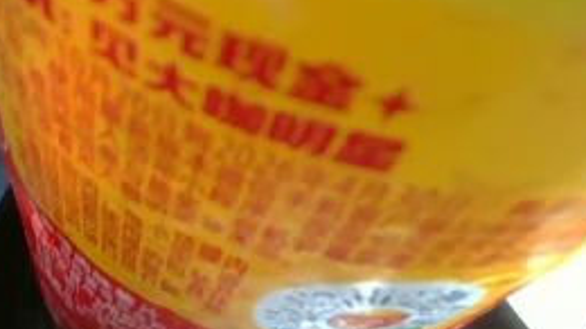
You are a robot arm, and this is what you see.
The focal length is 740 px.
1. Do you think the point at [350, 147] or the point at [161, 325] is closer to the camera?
The point at [350, 147] is closer.
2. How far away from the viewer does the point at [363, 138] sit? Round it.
0.04 m from the camera.
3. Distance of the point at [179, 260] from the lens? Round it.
Around 0.05 m.
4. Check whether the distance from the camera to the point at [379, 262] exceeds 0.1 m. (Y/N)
N.
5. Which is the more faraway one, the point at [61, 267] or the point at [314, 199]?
I think the point at [61, 267].
